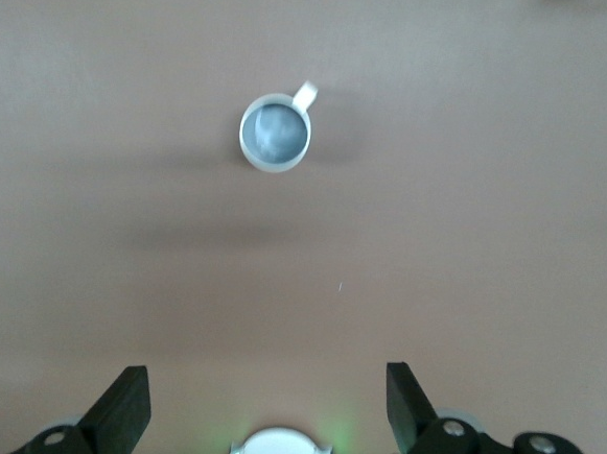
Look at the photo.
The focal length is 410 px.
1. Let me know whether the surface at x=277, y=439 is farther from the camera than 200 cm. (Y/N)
N
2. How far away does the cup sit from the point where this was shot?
roughly 55 cm
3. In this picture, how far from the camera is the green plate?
green plate not found
